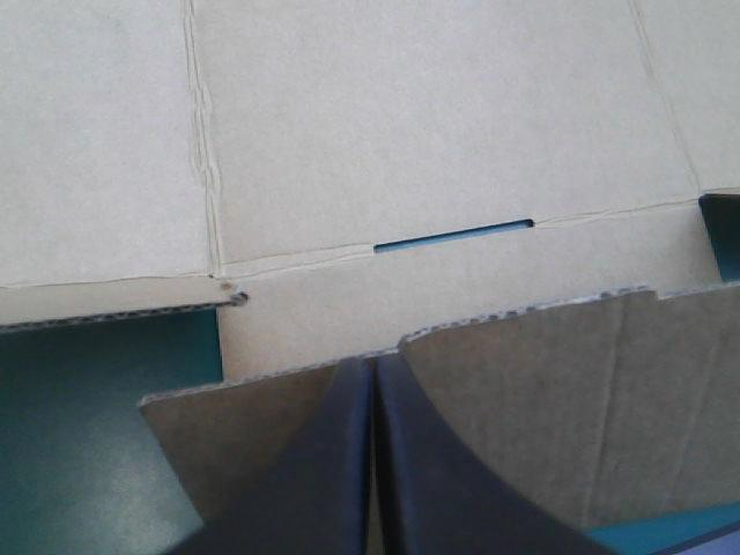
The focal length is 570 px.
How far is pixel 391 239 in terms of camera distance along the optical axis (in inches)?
8.34

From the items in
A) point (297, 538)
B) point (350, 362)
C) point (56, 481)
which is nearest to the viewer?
point (297, 538)

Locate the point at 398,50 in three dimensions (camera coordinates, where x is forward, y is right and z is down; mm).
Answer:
(229, 13, -79)

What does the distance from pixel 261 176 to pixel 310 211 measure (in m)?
0.023

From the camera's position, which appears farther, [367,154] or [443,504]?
[367,154]

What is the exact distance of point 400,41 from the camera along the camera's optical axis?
0.230 metres

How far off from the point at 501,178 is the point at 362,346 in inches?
3.23

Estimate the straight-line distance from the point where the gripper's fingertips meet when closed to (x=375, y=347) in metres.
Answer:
0.083

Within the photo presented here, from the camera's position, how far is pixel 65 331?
0.204 m

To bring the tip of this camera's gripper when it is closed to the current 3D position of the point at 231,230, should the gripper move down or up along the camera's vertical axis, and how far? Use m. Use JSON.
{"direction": "up", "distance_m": 0.038}

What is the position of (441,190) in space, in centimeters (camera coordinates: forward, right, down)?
(21.6, 2.9, -2.2)

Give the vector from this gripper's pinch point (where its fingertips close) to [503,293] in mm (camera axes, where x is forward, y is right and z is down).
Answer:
(87, 48, -15)

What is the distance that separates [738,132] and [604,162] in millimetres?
53

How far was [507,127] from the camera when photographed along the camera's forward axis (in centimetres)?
22.1

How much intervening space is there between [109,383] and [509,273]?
0.481ft

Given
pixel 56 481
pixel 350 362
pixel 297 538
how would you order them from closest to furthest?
pixel 297 538 → pixel 350 362 → pixel 56 481

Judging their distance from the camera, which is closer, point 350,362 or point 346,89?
point 350,362

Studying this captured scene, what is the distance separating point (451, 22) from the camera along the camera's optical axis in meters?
0.231

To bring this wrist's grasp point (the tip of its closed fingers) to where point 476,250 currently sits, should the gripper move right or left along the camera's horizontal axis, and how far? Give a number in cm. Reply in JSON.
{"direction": "right", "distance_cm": 4.0}

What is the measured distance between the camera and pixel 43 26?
23.1 cm

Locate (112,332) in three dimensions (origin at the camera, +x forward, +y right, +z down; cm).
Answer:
(20.4, -8.9, 3.0)

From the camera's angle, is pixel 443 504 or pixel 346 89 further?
pixel 346 89

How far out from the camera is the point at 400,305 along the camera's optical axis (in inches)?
8.12

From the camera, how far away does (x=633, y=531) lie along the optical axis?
189 mm

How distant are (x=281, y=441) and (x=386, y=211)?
0.354 ft

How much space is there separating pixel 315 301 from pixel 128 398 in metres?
0.072

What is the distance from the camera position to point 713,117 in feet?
0.727
